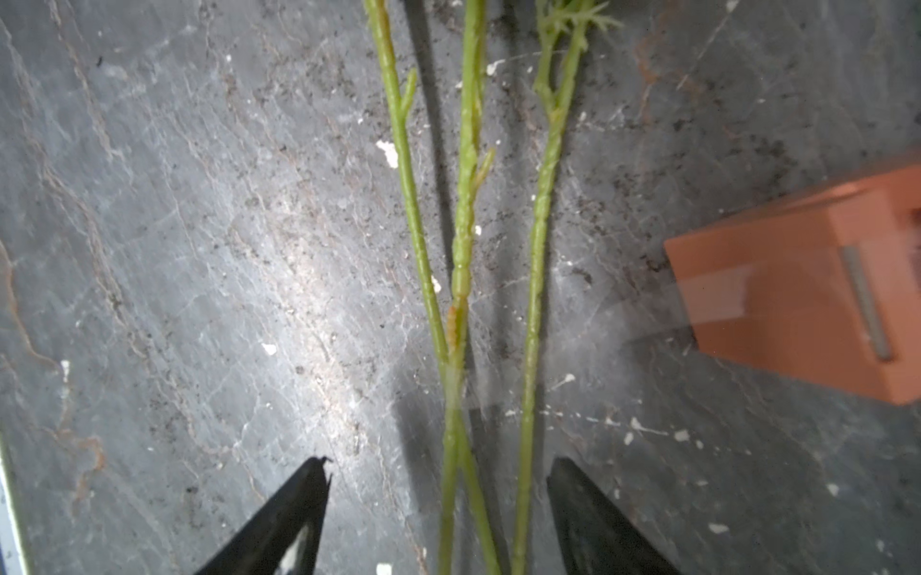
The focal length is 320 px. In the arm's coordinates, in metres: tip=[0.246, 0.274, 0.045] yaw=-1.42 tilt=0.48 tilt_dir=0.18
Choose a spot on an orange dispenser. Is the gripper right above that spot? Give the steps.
Orange dispenser: at (826, 326)
Where the gripper would land: (447, 424)
Gap right in the image ≈ 0.085 m
Gap up in the image ≈ 0.044 m
Image right, in the arm's axes = (cos(yaw), sin(yaw)) = (cos(-1.42), sin(-1.42)) = (0.150, -0.989)
Image up, in the arm's axes = (-sin(yaw), cos(yaw)) = (0.989, 0.150)
Move = gap right × image right + gap up × image up = 0.085 × (0.150, -0.989) + 0.044 × (0.989, 0.150) = (0.056, -0.077) m
New position = tip + move = (0.246, 0.274) + (0.056, -0.077) = (0.302, 0.197) m
Length of the move = √(0.056² + (-0.077)²) = 0.095 m
Lined up (within 0.02 m)? 0.095 ≥ 0.02, so no
